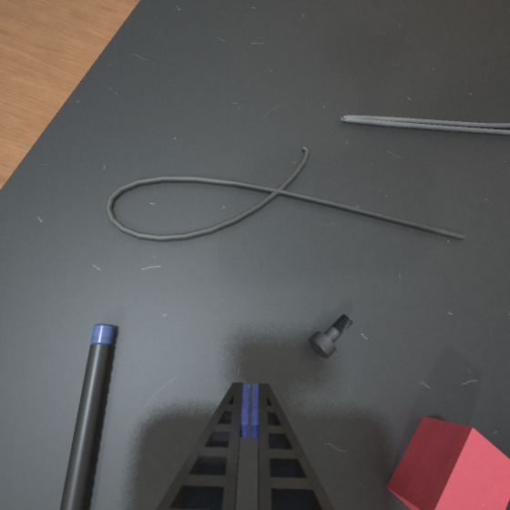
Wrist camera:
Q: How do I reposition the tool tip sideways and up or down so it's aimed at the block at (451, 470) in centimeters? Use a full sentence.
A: Pointing the fingers straight at the block at (451, 470) calls for a shift of 9.4 centimetres right and 5.9 centimetres down.
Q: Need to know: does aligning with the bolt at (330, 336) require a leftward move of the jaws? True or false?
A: false
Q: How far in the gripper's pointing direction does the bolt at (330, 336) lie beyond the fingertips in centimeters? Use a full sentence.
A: To be level with the bolt at (330, 336), the gripper must still advance 6.8 centimetres.
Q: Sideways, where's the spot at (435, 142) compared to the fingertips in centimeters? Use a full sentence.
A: The left/right displacement of the spot at (435, 142) relative to the tool tip is 15.1 centimetres right.
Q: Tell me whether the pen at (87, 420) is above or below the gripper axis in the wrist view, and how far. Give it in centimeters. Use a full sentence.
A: To line the gripper up with the pen at (87, 420) in its own frame, it must move 4.2 centimetres down.
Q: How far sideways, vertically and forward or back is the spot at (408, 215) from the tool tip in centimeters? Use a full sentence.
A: For the jaws to reach the spot at (408, 215), they need to travel 11.5 centimetres right, 3.9 centimetres up and 14.0 centimetres forward.
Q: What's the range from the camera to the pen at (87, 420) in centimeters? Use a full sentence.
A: The pen at (87, 420) lies at roughly 15.5 centimetres from the camera.
